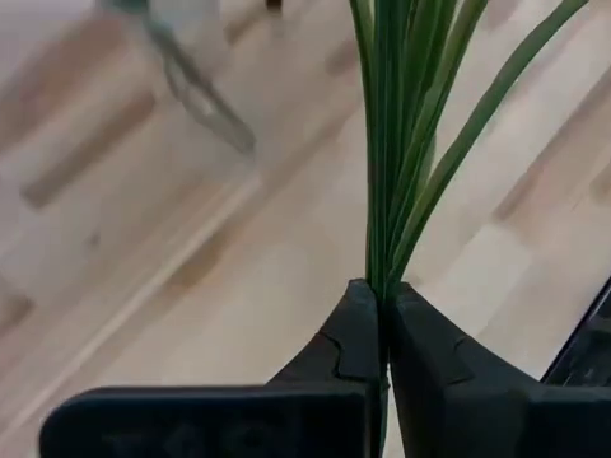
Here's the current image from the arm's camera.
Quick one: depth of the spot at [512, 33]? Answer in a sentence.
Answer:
It's 31.4 cm away.
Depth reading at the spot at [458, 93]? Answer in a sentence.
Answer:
Its depth is about 30.0 cm.
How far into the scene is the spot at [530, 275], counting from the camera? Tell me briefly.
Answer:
About 27.2 cm from the camera.
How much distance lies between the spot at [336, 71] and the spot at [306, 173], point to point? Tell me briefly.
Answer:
About 8.2 cm, straight-line.
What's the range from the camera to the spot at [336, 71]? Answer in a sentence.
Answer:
The spot at [336, 71] sits about 30.1 cm away.
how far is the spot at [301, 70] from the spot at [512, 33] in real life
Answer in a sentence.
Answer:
It comes to 17.4 cm.
